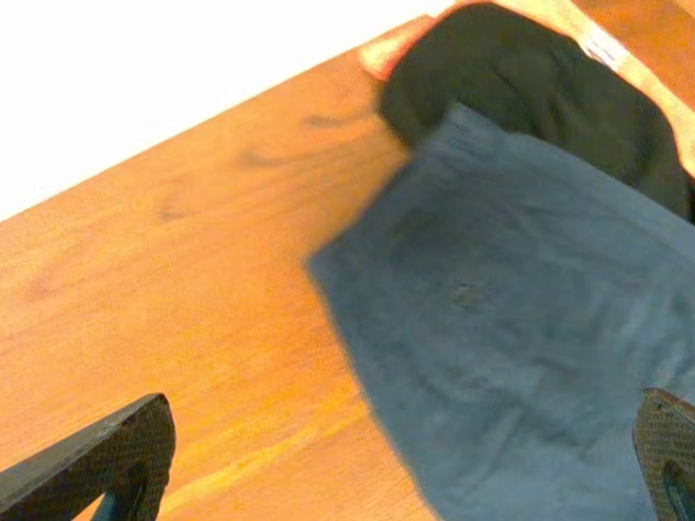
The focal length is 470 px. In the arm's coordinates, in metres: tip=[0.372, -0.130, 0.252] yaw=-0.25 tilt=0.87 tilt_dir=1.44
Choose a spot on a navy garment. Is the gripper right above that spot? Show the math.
Navy garment: pixel (535, 298)
Where the gripper would land: (450, 461)
Error right in the picture ≈ 0.067 m
Error up in the picture ≈ 0.111 m
Picture right, in the arm's axes = (cos(yaw), sin(yaw)) = (cos(-0.25), sin(-0.25)) = (0.969, -0.247)
Picture up, in the arm's axes = (-sin(yaw), cos(yaw)) = (0.247, 0.969)
Move = error right * picture right + error up * picture up = 0.067 * (0.969, -0.247) + 0.111 * (0.247, 0.969) = (0.092, 0.091) m
Goal = tip + move = (0.372, -0.130) + (0.092, 0.091) = (0.464, -0.039) m
Distance to move = sqrt(0.092^2 + 0.091^2) = 0.129 m
Lined up (within 0.02 m)? 0.129 >= 0.02, so no
